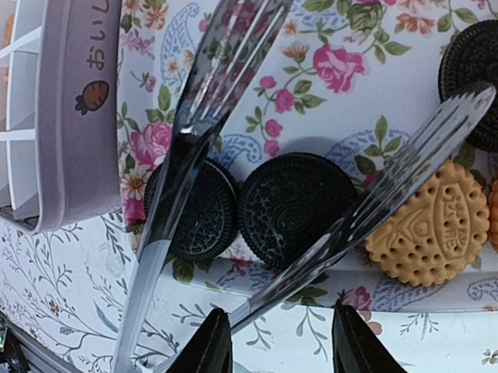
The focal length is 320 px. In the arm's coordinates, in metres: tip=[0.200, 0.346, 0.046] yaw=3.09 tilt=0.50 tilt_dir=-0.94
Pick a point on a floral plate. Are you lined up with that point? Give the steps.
Floral plate: at (343, 88)
Going straight down, the gripper lands at: (297, 294)
Gap right in the image ≈ 0.016 m
Gap up in the image ≈ 0.076 m
Image right, in the arm's axes = (cos(yaw), sin(yaw)) = (cos(3.09), sin(3.09)) = (-0.999, 0.052)
Image up, in the arm's axes = (-sin(yaw), cos(yaw)) = (-0.052, -0.999)
Move = gap right * image right + gap up * image up = 0.016 * (-0.999, 0.052) + 0.076 * (-0.052, -0.999) = (-0.020, -0.075) m
Goal = tip + move = (0.200, 0.346) + (-0.020, -0.075) = (0.180, 0.271) m
Distance to move = sqrt((-0.020)^2 + (-0.075)^2) = 0.078 m
Lined up (within 0.02 m)? 0.078 >= 0.02, so no
